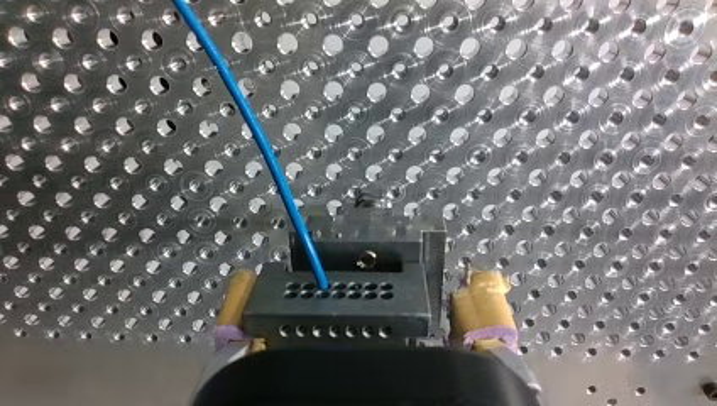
Depth to the spot at (125, 249), please. Report lengths in cm. Answer in a sentence.
I'd say 27.8 cm.
how far between the spot at (421, 44) and the table at (550, 127)
Report lengths in cm. Tell me briefly.
Best guess: 7.2 cm.
Where along the depth axis is the table at (550, 127), counting from the camera, in cm? Tell me briefly.
Estimated at 23.9 cm.
What depth would a depth sensor at the camera report for the spot at (692, 75), in cm? Tell me briefly.
22.6 cm or so.
What distance is the spot at (48, 80) from the camera at, in cm? Answer in a sentence.
It's 23.6 cm away.
How far into the scene is the spot at (421, 44), counting from the camera, in cm? Tell me briefly.
22.3 cm or so.
